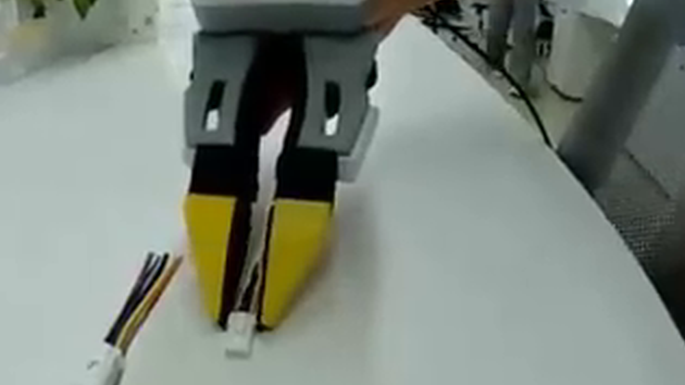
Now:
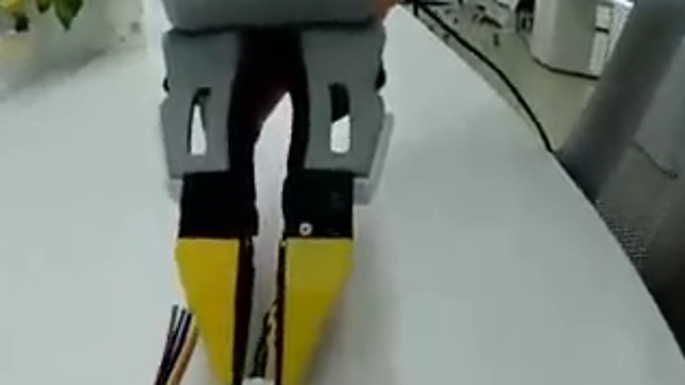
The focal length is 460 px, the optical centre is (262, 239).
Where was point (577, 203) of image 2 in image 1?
[576, 194]
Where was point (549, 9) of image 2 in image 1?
[566, 36]
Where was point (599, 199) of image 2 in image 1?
[598, 191]
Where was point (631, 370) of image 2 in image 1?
[628, 350]
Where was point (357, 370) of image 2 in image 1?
[334, 327]
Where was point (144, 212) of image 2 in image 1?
[138, 178]
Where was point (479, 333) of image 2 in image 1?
[465, 301]
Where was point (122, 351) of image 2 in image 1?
[98, 297]
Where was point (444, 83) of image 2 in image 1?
[450, 84]
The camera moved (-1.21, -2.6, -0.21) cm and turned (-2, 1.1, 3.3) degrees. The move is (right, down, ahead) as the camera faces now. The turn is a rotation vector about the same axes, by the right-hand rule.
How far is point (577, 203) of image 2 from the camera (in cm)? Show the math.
In image 1: (576, 194)
Lens distortion: too large to triangulate
Depth: about 25.2 cm
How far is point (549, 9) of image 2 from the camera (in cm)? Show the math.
In image 1: (566, 36)
Lens distortion: too large to triangulate
Depth: about 270.8 cm
